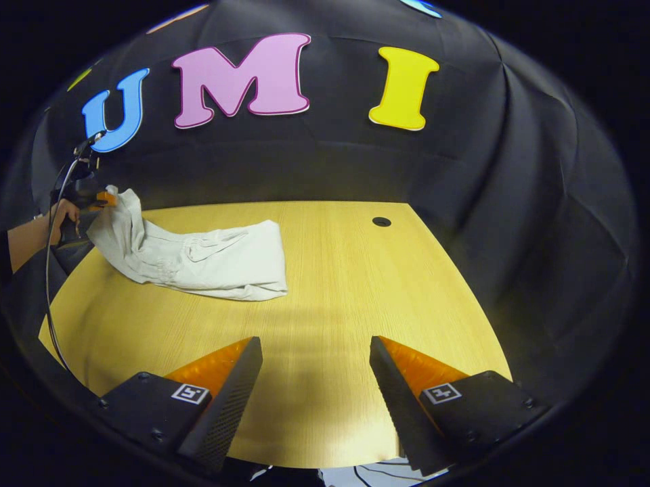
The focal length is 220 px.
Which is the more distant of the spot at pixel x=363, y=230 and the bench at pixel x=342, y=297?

the spot at pixel x=363, y=230

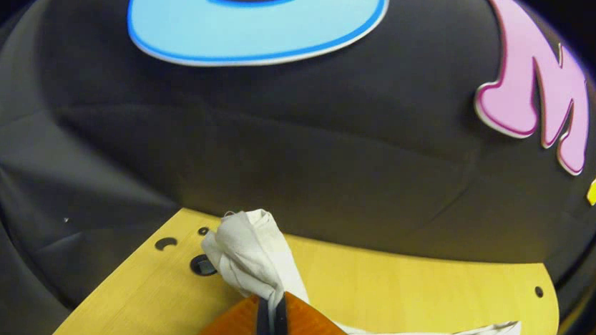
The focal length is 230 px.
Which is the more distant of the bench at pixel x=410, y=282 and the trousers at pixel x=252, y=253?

the bench

